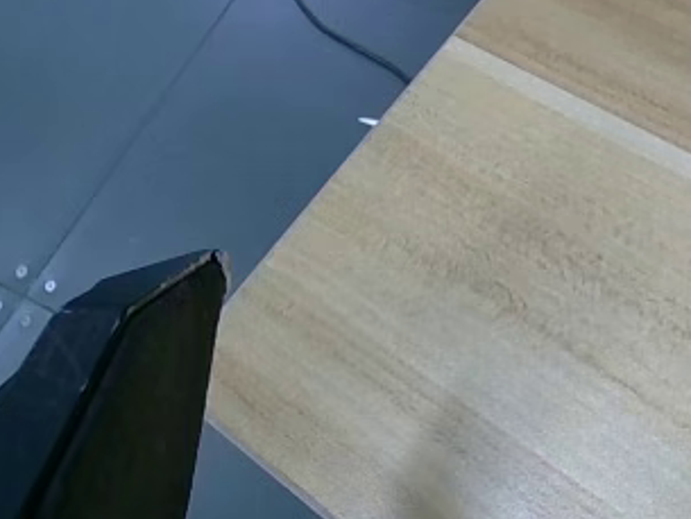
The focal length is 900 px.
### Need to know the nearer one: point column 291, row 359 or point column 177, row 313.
Point column 177, row 313

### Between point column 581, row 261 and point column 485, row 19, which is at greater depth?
Point column 485, row 19

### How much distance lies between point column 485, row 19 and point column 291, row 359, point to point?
~0.097 m

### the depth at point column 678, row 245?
~0.173 m

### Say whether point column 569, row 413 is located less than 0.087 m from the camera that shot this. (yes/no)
No

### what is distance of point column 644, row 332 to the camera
~0.167 m

